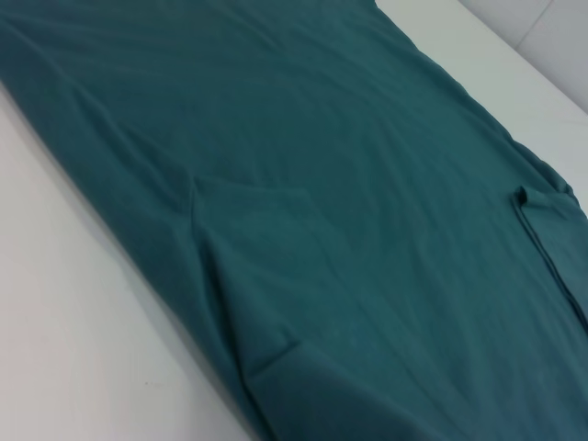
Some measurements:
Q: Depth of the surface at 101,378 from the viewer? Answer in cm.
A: It's about 21.8 centimetres away.
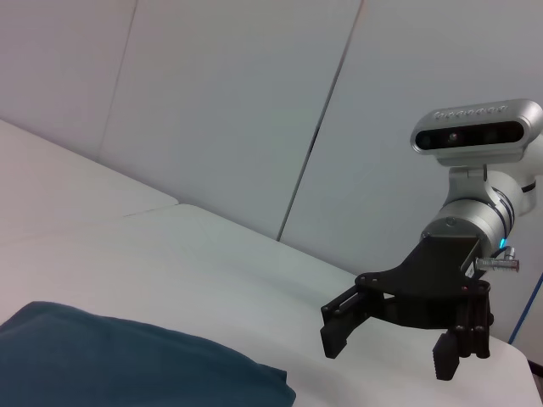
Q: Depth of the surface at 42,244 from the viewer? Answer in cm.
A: It's about 58.4 centimetres away.
